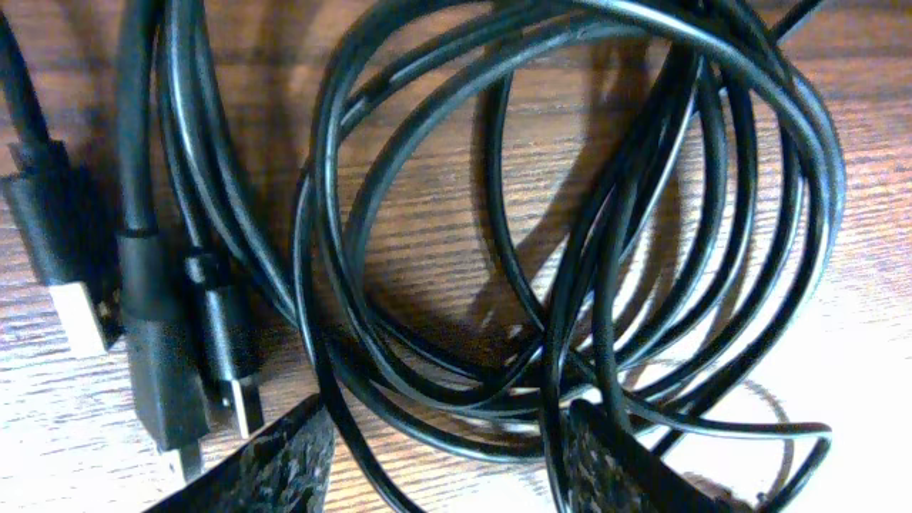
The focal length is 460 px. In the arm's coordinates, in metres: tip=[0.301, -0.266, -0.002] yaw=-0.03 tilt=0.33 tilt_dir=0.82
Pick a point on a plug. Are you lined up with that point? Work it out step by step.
Plug: at (223, 312)
Spot straight below the gripper: (452, 421)
Gap right in the image ~ -0.040 m
Gap up in the image ~ 0.028 m
Image right, in the arm's axes = (cos(yaw), sin(yaw)) = (cos(-0.03), sin(-0.03)) = (1.000, -0.030)
Image up, in the arm's axes = (-sin(yaw), cos(yaw)) = (0.030, 1.000)
Move = gap right * image right + gap up * image up = -0.040 * (1.000, -0.030) + 0.028 * (0.030, 1.000) = (-0.039, 0.029) m
Goal = tip + move = (0.301, -0.266) + (-0.039, 0.029) = (0.262, -0.237) m
Length of the move = sqrt((-0.039)**2 + 0.029**2) = 0.049 m
Lined up (within 0.02 m)? 0.049 >= 0.02, so no
